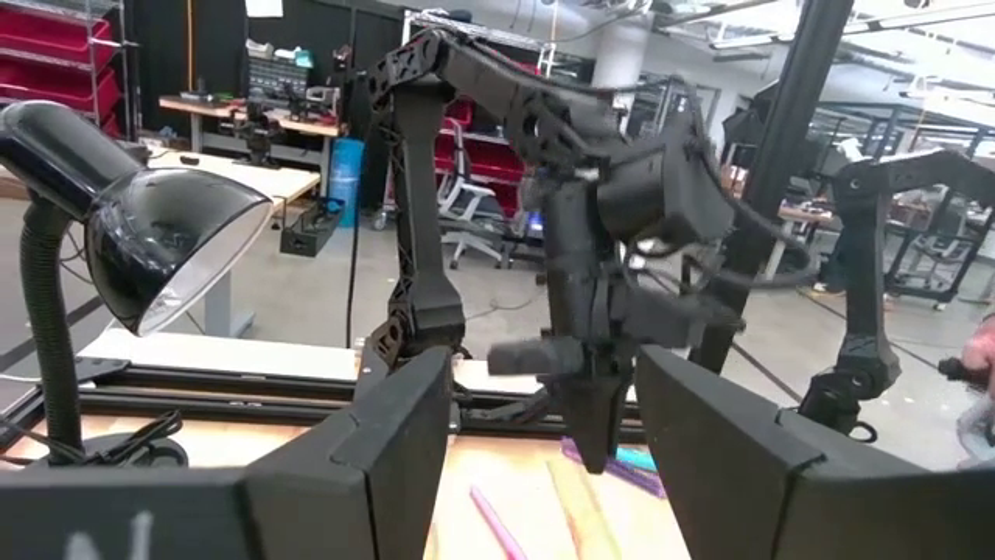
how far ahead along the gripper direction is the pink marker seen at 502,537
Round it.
10 in.
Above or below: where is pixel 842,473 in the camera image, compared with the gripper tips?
Pixel 842,473 appears below the gripper tips in the camera image.
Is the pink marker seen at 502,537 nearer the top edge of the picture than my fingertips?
No.
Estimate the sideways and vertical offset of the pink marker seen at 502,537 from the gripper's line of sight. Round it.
Just 0 in to the left and 13 in down.
